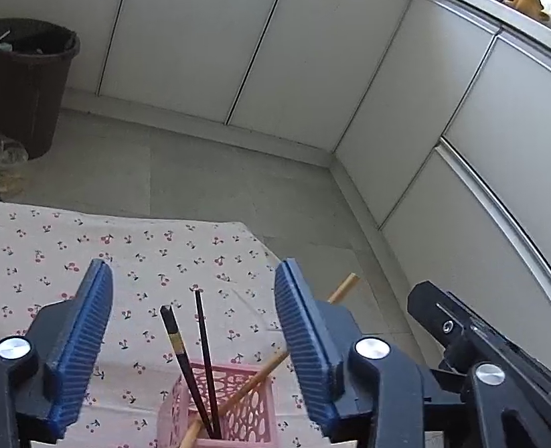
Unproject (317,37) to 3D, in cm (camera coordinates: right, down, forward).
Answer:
(13.9, -54.1, 113.4)

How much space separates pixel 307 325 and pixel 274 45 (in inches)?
45.34

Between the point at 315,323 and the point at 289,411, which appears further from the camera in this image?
the point at 289,411

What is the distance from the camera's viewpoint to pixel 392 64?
1.192 meters

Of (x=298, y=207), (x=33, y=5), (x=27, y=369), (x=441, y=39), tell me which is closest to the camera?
(x=27, y=369)

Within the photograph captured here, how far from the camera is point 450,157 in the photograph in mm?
969

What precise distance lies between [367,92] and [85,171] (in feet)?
3.009

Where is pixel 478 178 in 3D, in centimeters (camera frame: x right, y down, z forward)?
(48.0, -8.9, 88.2)

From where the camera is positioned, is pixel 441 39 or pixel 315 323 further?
pixel 441 39

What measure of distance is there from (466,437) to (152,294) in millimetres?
437

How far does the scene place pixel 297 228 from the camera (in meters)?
1.189

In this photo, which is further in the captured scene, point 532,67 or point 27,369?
point 532,67

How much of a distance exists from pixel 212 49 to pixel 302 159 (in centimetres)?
52.3

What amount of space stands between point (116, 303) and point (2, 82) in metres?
0.627

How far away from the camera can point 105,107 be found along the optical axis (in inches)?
44.31

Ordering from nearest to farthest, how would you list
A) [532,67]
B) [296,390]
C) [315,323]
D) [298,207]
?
1. [315,323]
2. [296,390]
3. [532,67]
4. [298,207]

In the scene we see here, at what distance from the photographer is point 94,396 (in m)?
0.350

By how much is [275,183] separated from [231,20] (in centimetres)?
52.4

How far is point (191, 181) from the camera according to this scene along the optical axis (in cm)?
113.2

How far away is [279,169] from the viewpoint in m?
1.387

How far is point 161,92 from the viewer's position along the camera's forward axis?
113.5 cm

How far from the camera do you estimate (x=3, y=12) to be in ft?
2.681

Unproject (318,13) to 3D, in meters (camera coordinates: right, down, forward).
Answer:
(0.144, -0.595, 1.081)
